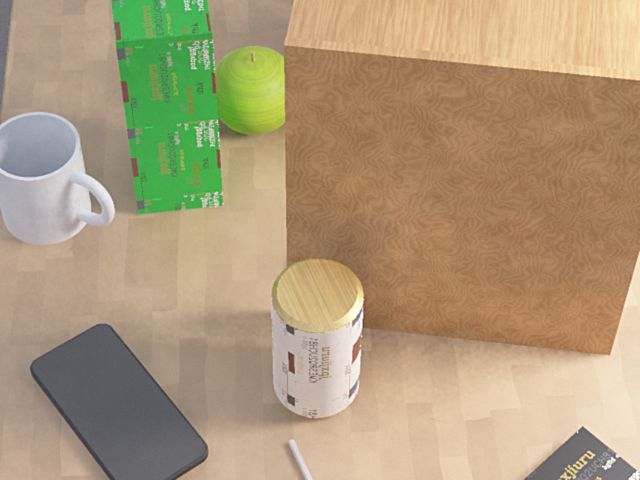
From the can at (316, 337), how far is the box at (169, 102) (inches)? -> 9.4
Guess how far the can at (316, 337) is from the lens. Answer in inches. -> 42.0
What's the depth of the surface at (209, 118) in this frame (inches)? -> 47.2
Report the depth value at the phone at (118, 408). Answer in inches. -> 45.3
How far is the phone at (118, 408) located from the mug at (54, 194) (inches)? -> 7.3
